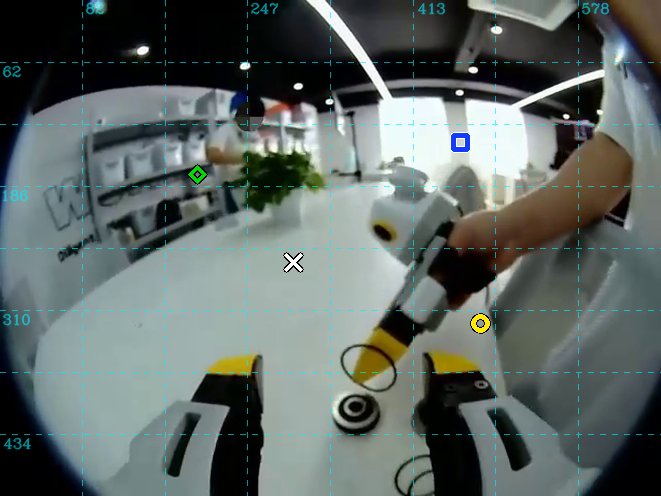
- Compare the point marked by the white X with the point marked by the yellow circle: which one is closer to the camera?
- The point marked by the yellow circle.
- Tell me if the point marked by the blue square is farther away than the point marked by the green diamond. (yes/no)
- Yes.
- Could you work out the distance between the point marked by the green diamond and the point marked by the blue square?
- Approximately 4.96 m.
